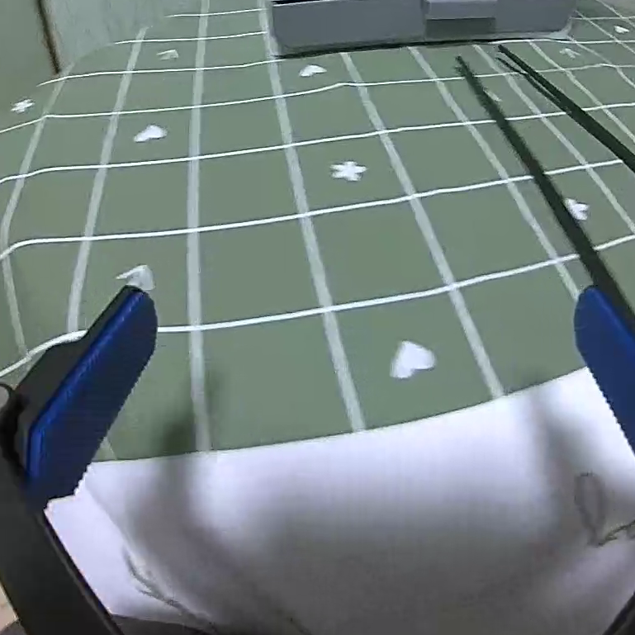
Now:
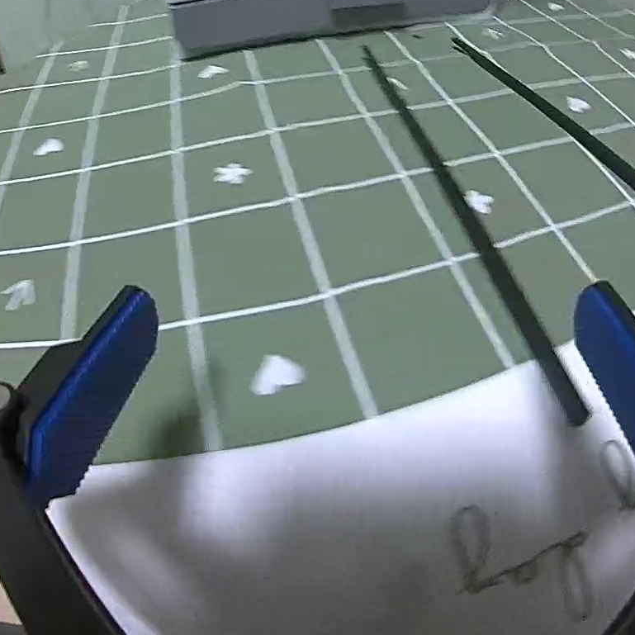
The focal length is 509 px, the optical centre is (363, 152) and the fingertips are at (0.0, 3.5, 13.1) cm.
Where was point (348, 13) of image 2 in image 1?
[440, 24]
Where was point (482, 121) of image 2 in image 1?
[571, 135]
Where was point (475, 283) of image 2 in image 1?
[578, 282]
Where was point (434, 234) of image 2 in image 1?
[540, 236]
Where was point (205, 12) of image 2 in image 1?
[306, 12]
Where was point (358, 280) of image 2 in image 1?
[477, 275]
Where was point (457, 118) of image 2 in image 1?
[548, 131]
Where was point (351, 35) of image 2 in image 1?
[441, 44]
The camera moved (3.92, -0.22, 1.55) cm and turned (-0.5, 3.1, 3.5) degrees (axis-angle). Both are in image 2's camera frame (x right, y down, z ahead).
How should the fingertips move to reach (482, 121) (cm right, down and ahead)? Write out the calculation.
Same point in image 1: (571, 135)
Lens distortion: too large to triangulate
Depth: about 26.0 cm
Right of the camera = (x - centre x) * depth / focal length = (482 - 363) * 26.0 / 509 = 6.1 cm
Down from the camera = (y - centre y) * depth / focal length = (121 - 152) * 26.0 / 509 = -1.6 cm
Offset = (right, down, depth) - fingertips = (6.1, -1.6, 26.0) - (0.0, 3.5, 13.1) = (6.1, -5.1, 12.9) cm
Is that point where the fingertips would close? no
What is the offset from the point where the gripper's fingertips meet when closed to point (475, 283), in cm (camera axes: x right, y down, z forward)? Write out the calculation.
Same point in image 1: (578, 282)
Lens distortion: too large to triangulate
Depth: about 18.0 cm
Right of the camera: about 4.1 cm
Down from the camera: about 4.8 cm
Offset = (right, down, depth) - fingertips = (4.1, 4.8, 18.0) - (0.0, 3.5, 13.1) = (4.1, 1.3, 4.9) cm
Is that point where the fingertips would close? no
